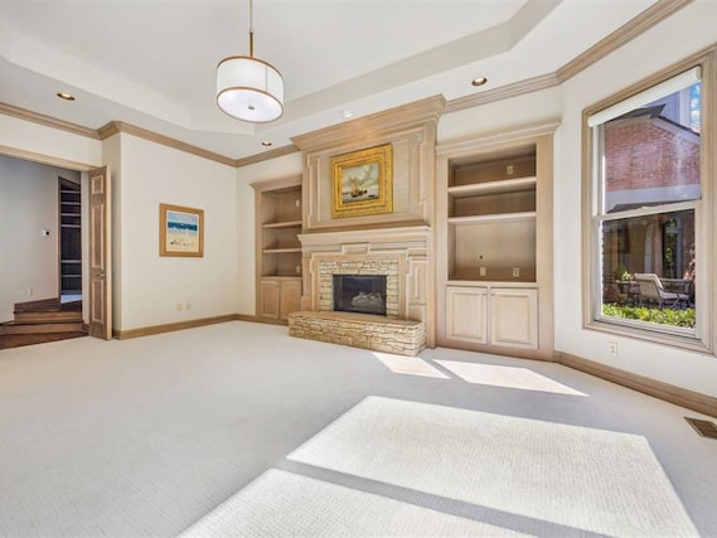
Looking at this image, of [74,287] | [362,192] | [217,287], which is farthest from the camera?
[74,287]

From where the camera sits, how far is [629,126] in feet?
9.83

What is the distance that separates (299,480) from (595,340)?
304cm

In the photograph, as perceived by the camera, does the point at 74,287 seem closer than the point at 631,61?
No

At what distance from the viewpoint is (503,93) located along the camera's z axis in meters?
3.75

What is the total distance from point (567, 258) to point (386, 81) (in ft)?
9.22

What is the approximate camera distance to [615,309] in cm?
312

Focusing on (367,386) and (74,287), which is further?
(74,287)

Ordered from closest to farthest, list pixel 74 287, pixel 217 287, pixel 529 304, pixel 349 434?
pixel 349 434
pixel 529 304
pixel 217 287
pixel 74 287

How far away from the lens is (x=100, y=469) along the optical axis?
1644 mm

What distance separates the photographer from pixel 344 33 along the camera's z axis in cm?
321

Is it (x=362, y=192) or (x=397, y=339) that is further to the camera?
(x=362, y=192)

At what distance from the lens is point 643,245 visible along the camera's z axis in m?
2.90

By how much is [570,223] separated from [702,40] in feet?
5.18

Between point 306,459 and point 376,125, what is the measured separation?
4.00 metres

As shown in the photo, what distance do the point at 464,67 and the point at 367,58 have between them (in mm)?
1067

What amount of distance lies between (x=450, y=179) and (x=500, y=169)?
0.66 meters

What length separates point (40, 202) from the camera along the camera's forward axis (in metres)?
6.28

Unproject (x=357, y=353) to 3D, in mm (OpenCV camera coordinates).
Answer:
(-18, 1017, 3863)

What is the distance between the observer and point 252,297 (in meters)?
6.03

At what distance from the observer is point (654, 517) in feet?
4.51

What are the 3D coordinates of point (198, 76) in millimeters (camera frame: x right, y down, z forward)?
(-1960, -2356, 3898)

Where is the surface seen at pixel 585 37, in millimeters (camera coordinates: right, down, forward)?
(2025, -2070, 2912)
